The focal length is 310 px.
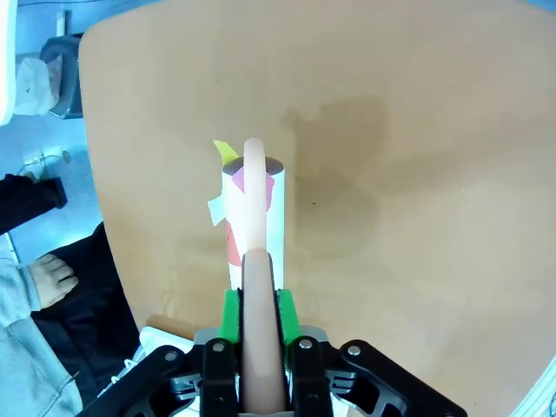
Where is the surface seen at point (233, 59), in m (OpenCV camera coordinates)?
(-0.040, -0.136, 0.255)

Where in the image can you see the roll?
(233,208)

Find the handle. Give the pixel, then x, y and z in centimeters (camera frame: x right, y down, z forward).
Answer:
(256, 260), at (-1.1, 2.4, 16.0)

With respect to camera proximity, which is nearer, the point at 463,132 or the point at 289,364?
the point at 289,364

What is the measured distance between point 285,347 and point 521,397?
1.429ft

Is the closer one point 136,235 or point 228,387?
point 228,387

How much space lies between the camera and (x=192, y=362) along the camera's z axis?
10.7 cm

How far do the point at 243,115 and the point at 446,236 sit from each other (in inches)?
8.30

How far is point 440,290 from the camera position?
27.8 cm

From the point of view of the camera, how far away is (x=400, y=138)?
0.236 metres

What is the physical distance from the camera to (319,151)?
26.6 cm

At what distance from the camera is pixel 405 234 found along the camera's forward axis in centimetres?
26.9

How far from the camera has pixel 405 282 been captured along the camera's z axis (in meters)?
0.290

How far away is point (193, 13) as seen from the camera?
247 mm

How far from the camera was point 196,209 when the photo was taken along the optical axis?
34.3 centimetres

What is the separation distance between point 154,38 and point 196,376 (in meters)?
0.305

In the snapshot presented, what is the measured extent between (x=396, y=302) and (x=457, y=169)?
0.490ft

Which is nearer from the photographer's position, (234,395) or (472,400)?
(234,395)

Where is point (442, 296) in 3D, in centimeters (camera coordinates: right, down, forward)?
(16.3, 8.2, 28.0)
